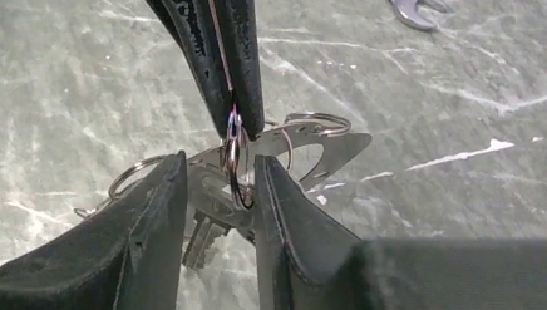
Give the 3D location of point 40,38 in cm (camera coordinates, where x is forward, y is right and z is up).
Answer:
(43.9, -19.6, 9.7)

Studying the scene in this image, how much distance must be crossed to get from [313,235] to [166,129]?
1.134ft

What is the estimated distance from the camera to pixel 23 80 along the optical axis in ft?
1.38

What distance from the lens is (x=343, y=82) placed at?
46.8 centimetres

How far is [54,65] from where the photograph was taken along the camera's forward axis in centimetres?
43.0

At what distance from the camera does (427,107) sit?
1.545 ft

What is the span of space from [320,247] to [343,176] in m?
0.35

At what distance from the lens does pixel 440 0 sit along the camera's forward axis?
527mm

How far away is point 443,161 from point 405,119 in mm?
45

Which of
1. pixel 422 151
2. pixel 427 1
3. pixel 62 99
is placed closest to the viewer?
pixel 62 99

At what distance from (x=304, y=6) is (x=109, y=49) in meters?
0.18

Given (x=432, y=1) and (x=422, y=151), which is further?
(x=432, y=1)

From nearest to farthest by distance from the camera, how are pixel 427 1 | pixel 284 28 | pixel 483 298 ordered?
1. pixel 483 298
2. pixel 284 28
3. pixel 427 1

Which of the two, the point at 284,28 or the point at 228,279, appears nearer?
the point at 228,279

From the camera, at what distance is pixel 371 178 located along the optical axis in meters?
0.43

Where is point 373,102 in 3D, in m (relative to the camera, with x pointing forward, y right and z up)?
(0.465, 0.084, 0.045)

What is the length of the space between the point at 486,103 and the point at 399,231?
15.1cm

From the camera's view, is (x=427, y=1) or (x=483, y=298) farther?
(x=427, y=1)

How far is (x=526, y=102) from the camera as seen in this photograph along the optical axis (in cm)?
49.1

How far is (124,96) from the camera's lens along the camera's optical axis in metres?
0.43

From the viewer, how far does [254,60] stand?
0.439ft

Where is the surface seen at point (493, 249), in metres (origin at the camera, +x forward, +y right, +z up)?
(0.036, 0.014, -0.006)

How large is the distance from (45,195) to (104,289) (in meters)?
0.35
